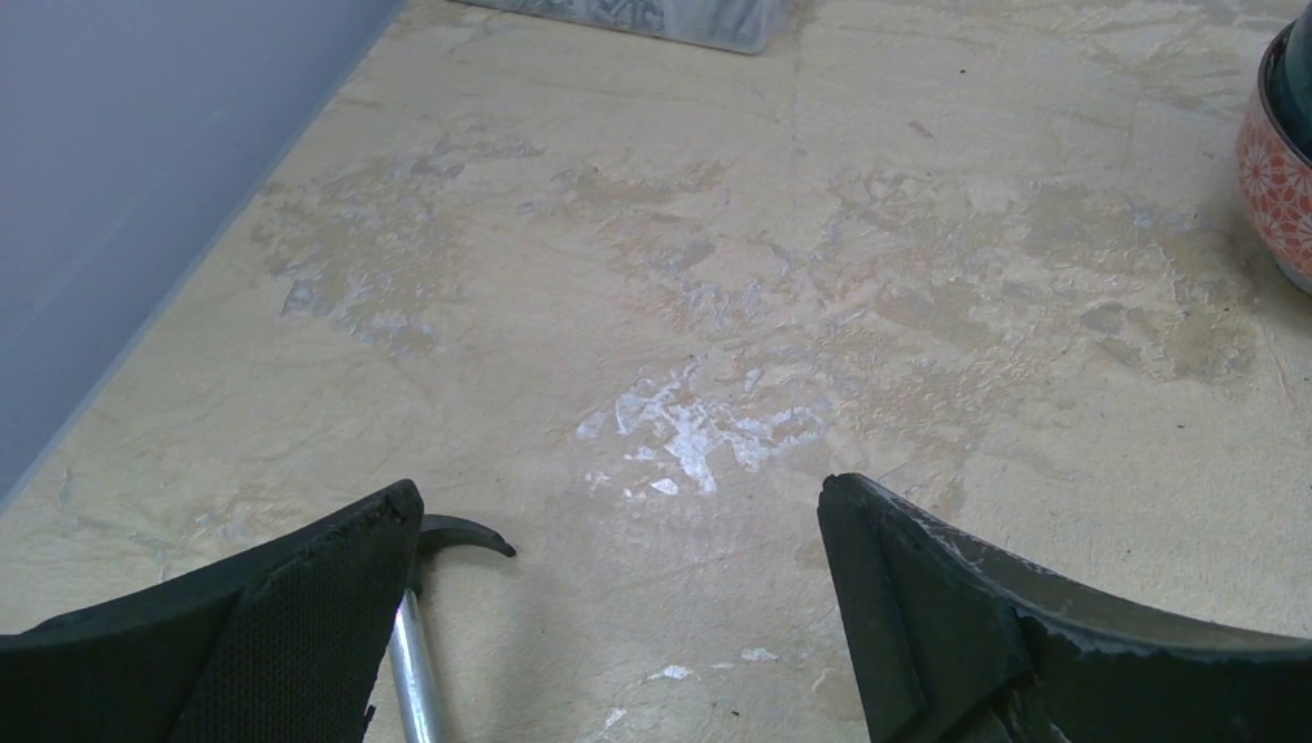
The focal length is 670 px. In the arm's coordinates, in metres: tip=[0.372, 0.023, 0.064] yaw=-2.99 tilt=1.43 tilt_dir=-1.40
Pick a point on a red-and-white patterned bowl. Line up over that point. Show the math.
Red-and-white patterned bowl: pixel (1272, 163)
Spot straight below the gripper: (657, 564)
Error right in the picture ~ 0.178 m
Error up in the picture ~ 0.091 m
Picture right, in the arm's axes = (cos(yaw), sin(yaw)) = (cos(-2.99), sin(-2.99)) = (-0.989, -0.151)
Picture up, in the arm's axes = (-sin(yaw), cos(yaw)) = (0.151, -0.989)
Move = error right * picture right + error up * picture up = 0.178 * (-0.989, -0.151) + 0.091 * (0.151, -0.989) = (-0.162, -0.117) m
Goal = tip + move = (0.372, 0.023) + (-0.162, -0.117) = (0.210, -0.094) m
Distance to move = sqrt((-0.162)**2 + (-0.117)**2) = 0.200 m
Lined up before moving (within 0.02 m)? 0.200 >= 0.02, so no
